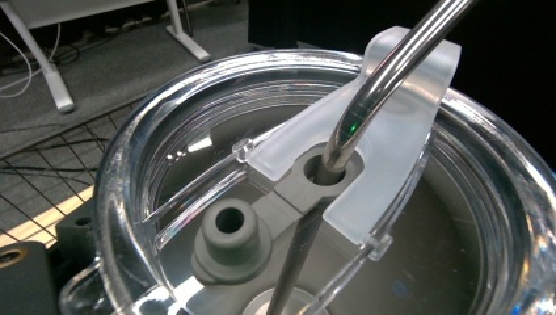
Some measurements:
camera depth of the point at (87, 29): 5.7 feet.
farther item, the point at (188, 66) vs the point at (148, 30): The point at (148, 30).
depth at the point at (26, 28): 4.3 feet.
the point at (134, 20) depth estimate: 6.2 feet.
